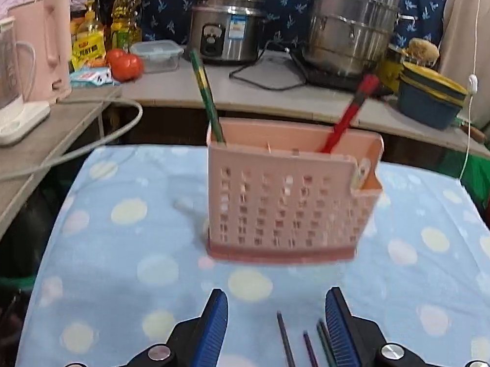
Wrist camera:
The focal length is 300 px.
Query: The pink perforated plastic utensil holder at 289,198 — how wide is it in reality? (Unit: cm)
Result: 17.8 cm.
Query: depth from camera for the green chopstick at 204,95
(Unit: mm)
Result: 267 mm.
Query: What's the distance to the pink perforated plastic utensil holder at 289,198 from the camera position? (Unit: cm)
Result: 29.1 cm.
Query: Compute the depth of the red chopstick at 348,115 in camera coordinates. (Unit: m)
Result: 0.297 m.
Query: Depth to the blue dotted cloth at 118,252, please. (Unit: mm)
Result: 325 mm.
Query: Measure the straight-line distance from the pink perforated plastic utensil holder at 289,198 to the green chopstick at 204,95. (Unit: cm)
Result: 13.0 cm.
